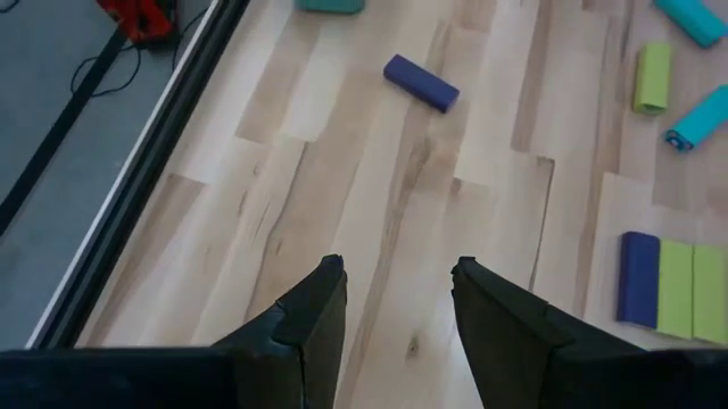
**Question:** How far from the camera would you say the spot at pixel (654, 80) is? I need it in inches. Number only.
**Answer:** 13.7

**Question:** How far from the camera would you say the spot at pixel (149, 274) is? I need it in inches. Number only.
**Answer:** 12.9

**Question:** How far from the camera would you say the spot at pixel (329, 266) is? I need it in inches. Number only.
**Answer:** 3.8

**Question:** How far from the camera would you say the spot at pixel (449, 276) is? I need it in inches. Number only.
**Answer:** 12.4

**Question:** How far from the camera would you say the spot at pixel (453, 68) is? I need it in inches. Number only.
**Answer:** 15.0

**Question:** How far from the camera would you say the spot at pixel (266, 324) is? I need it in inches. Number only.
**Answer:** 2.6

